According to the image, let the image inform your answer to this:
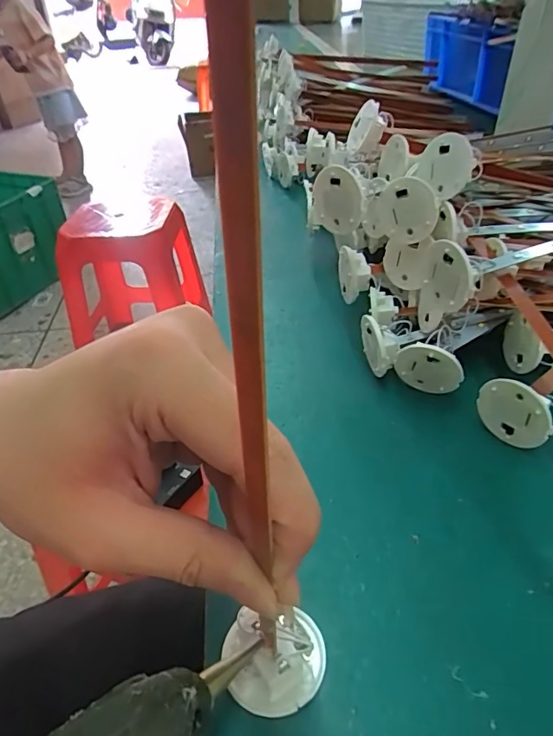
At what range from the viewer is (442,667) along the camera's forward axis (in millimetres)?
182

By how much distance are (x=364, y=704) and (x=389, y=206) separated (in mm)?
262

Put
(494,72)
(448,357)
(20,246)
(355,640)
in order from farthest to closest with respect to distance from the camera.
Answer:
1. (20,246)
2. (494,72)
3. (448,357)
4. (355,640)

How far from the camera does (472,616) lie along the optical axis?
19.6 cm

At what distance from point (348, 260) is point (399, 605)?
0.690 ft

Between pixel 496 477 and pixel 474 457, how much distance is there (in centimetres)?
1.5

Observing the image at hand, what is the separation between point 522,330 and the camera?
0.979 ft

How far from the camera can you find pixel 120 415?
0.130m

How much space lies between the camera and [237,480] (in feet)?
0.423

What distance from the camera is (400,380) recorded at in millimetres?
302

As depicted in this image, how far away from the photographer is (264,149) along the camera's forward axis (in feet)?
2.023

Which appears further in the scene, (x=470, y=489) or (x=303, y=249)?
(x=303, y=249)

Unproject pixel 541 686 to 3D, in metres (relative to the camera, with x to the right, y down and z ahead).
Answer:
(0.096, 0.115, 0.177)

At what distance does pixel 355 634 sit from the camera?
0.638 feet

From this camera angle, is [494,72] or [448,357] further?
[494,72]

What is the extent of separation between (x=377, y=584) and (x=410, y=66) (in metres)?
0.866

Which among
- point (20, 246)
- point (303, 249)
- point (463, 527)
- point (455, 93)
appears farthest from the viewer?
point (20, 246)

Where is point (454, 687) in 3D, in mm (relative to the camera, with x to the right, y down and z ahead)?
(64, 116, 177)

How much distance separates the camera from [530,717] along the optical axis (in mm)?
169

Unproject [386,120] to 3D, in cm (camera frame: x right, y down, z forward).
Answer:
(8.2, -18.5, 36.7)

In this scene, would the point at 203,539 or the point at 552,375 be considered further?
the point at 552,375

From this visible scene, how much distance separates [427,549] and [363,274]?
17.8cm

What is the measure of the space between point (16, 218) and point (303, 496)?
214.3cm
